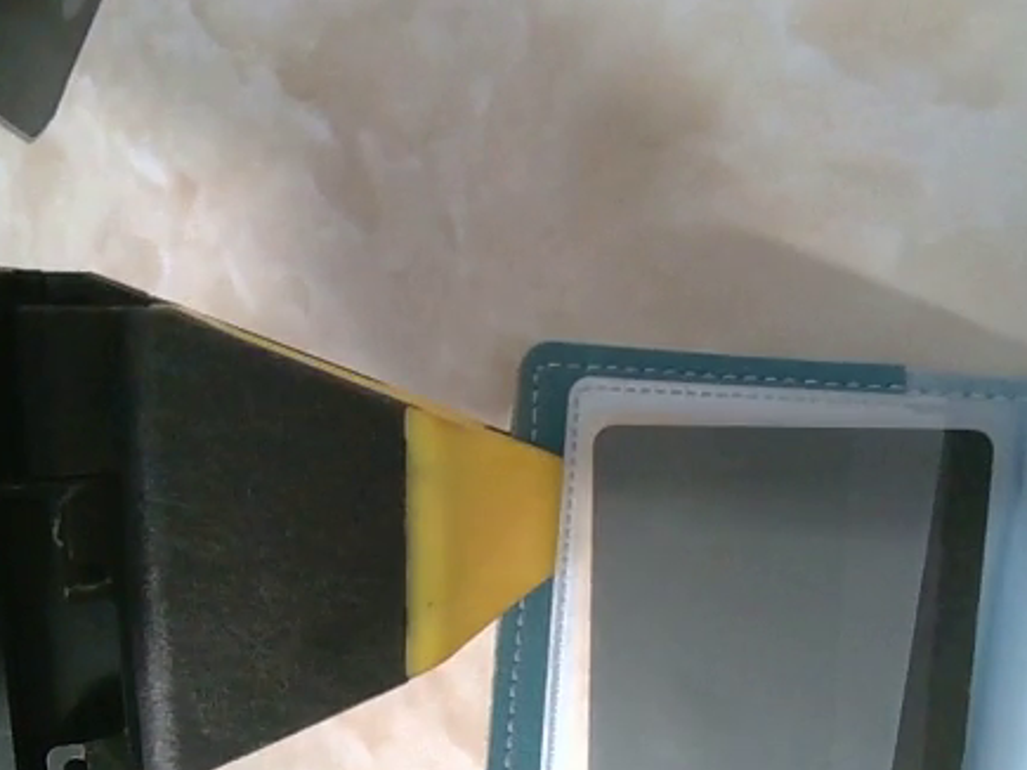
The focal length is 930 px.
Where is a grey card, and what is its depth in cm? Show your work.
Location: (773, 565)
Edge pixels: (591, 689), (966, 696)
Size in the image = sqrt((966 - 591)^2 + (696 - 689)^2) = 375 px
Actual size: about 5.3 cm
Distance = focal length * actual size / size in the image = 930 * 5.3 / 375 = 13.1 cm
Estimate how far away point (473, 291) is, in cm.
19.0
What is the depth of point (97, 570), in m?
0.113
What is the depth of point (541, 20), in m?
0.171
